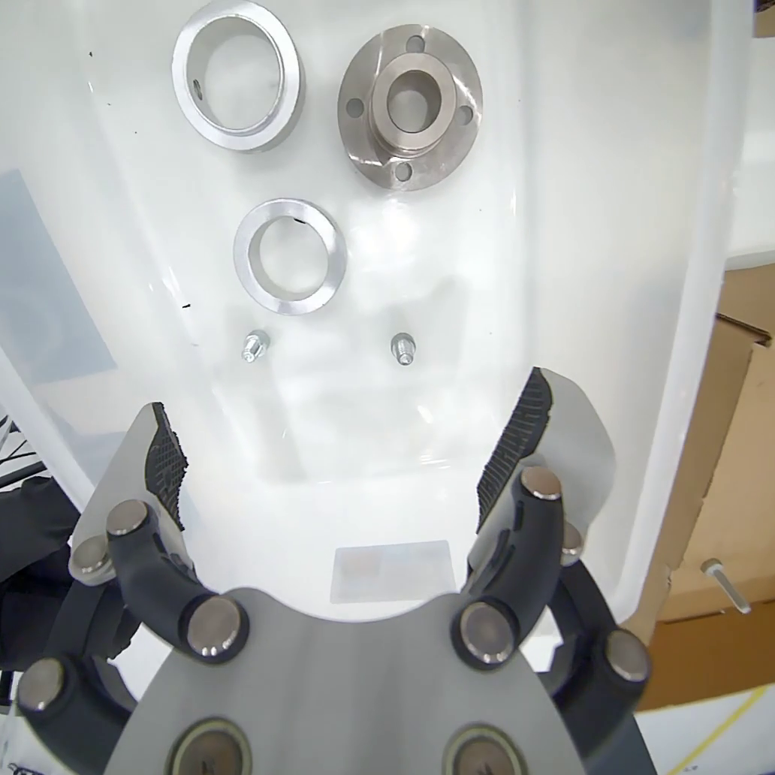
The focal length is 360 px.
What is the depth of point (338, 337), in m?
0.191
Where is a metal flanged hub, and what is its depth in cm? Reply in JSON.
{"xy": [414, 149], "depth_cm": 13.1}
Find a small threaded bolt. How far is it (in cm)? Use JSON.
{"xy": [404, 348], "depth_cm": 18.1}
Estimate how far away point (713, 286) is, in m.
0.078
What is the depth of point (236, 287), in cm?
18.1
